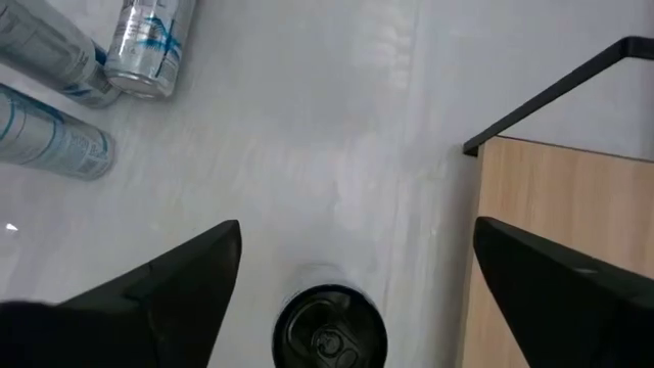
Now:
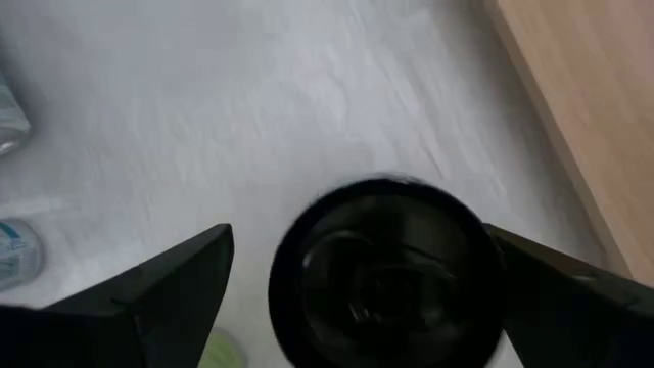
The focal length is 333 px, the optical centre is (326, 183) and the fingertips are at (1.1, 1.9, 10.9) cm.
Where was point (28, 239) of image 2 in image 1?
[109, 155]
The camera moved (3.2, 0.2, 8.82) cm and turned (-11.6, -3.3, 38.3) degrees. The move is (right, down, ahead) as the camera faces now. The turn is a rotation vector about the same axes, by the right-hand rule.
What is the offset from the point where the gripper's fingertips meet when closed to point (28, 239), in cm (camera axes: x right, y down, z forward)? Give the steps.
In image 1: (109, 155)
Lens distortion: small
Corrected for the turn = (109, 155) rotated by (11.6, 3.3, -38.3) degrees = (142, 224)
Parallax in x = 142 - 28 = 114 px
Pixels from centre = 142 - 326 = -184 px
Depth = (focal length * move right - pixels from centre * move ahead) / parallax = (333 * 3.2 - (-184) * 8.82) / 114 = (1065.6 - (-1622.88)) / 114 = 2688.48 / 114 = 23.6 cm
Right of the camera ≈ -21.4 cm
Down from the camera ≈ 4.0 cm
From the fingertips = (right, down, depth) - fingertips = (-21.4, 4.0, 23.6) - (1.1, 1.9, 10.9) = (-22.5, 2.1, 12.7) cm
Would the fingertips close on that exact spot? no
